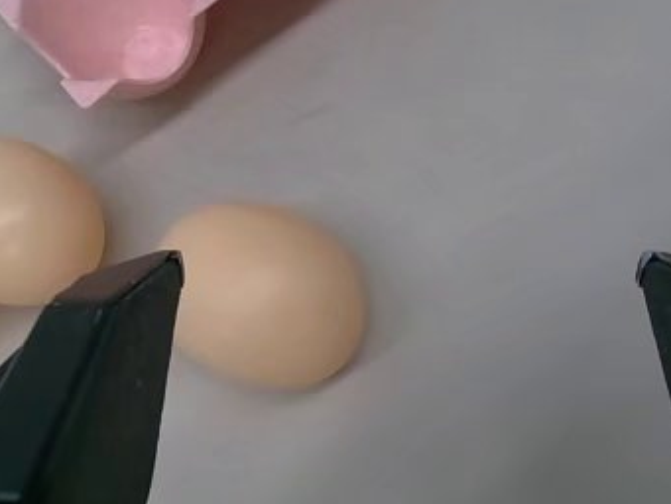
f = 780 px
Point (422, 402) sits 6.5 inches from the camera.
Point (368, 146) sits 7.7 inches from the camera.
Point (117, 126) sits 8.3 inches from the camera.
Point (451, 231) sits 7.2 inches from the camera.
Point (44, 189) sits 6.9 inches from the camera.
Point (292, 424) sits 6.7 inches from the camera.
